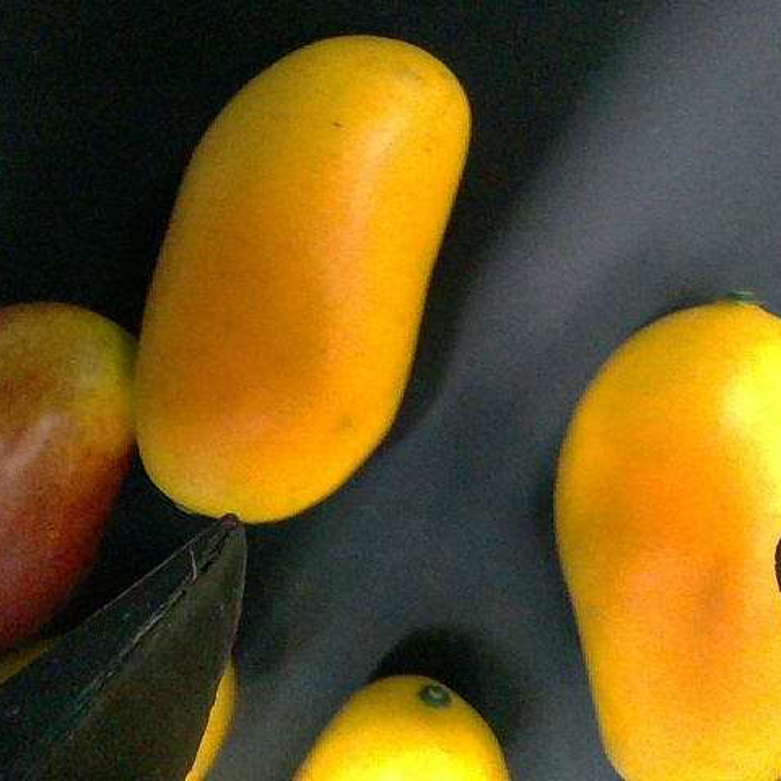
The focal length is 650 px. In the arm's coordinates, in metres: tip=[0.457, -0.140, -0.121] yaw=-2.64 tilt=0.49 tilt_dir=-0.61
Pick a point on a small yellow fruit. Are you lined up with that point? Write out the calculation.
Small yellow fruit: at (404, 728)
Going straight down, the gripper lands at: (552, 458)
Error right in the image ≈ -0.031 m
Error up in the image ≈ -0.063 m
Image right, in the arm's axes = (cos(yaw), sin(yaw)) = (cos(-2.64), sin(-2.64)) = (-0.877, -0.481)
Image up, in the arm's axes = (-sin(yaw), cos(yaw)) = (0.481, -0.877)
Move = error right × image right + error up × image up = -0.031 × (-0.877, -0.481) + (-0.063) × (0.481, -0.877) = (-0.003, 0.070) m
Target = tip + move = (0.457, -0.140) + (-0.003, 0.070) = (0.454, -0.070) m
Length of the move = √((-0.003)² + 0.070²) = 0.070 m
Lined up (within 0.02 m)? 0.070 ≥ 0.02, so no
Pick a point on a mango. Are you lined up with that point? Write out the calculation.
Mango: at (705, 443)
Going straight down, the gripper lands at: (552, 458)
Error right in the image ≈ 0.032 m
Error up in the image ≈ 0.013 m
Image right, in the arm's axes = (cos(yaw), sin(yaw)) = (cos(-2.64), sin(-2.64)) = (-0.877, -0.481)
Image up, in the arm's axes = (-sin(yaw), cos(yaw)) = (0.481, -0.877)
Move = error right × image right + error up × image up = 0.032 × (-0.877, -0.481) + 0.013 × (0.481, -0.877) = (-0.022, -0.027) m
Target = tip + move = (0.457, -0.140) + (-0.022, -0.027) = (0.435, -0.167) m
Length of the move = √((-0.022)² + (-0.027)²) = 0.035 m
Lined up (within 0.02 m)? 0.035 ≥ 0.02, so no
